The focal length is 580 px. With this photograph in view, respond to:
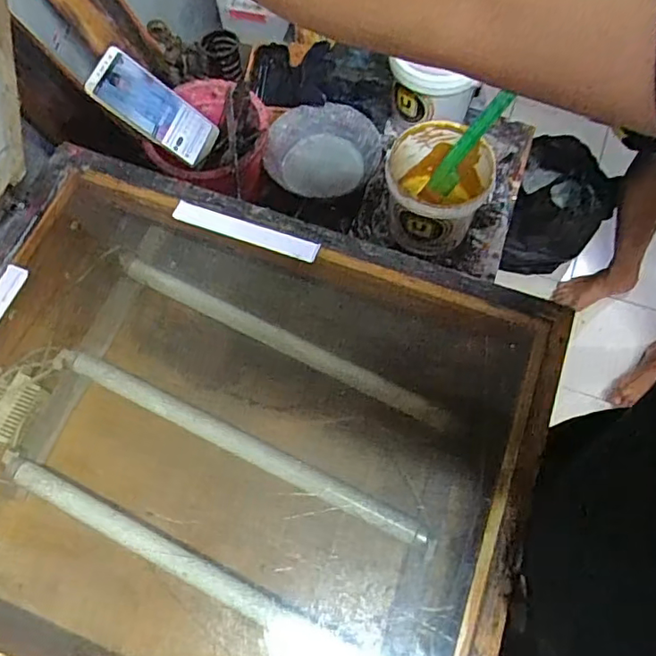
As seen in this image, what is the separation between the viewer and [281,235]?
0.612 m

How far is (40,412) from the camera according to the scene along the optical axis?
2.126ft

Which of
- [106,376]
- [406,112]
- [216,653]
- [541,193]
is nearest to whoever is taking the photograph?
[216,653]

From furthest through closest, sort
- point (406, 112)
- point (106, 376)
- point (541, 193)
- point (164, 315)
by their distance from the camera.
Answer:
point (541, 193) → point (406, 112) → point (164, 315) → point (106, 376)

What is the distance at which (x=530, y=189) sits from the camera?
146.2cm

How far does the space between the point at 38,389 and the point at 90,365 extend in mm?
64

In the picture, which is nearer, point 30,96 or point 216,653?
point 216,653

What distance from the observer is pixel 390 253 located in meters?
0.597

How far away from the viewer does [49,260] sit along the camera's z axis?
713 mm

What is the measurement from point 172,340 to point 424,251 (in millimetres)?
338

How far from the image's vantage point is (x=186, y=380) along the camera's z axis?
682 mm

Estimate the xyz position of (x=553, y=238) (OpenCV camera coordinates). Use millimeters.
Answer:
(566, -225, 1446)

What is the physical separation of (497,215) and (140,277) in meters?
0.472

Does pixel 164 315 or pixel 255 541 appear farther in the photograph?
pixel 164 315

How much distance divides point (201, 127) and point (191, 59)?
11.1 cm

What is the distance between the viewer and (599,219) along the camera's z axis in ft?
4.527

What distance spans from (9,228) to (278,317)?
31.3 centimetres

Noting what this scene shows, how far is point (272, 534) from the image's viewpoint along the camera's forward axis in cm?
60.4

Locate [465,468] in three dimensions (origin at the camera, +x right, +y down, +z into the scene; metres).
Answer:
(0.143, 0.146, 0.599)

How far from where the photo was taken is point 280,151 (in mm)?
794

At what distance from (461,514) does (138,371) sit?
0.403 meters

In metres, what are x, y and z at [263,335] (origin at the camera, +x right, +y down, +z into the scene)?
(-0.075, 0.009, 0.665)

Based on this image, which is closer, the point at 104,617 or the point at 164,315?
the point at 104,617
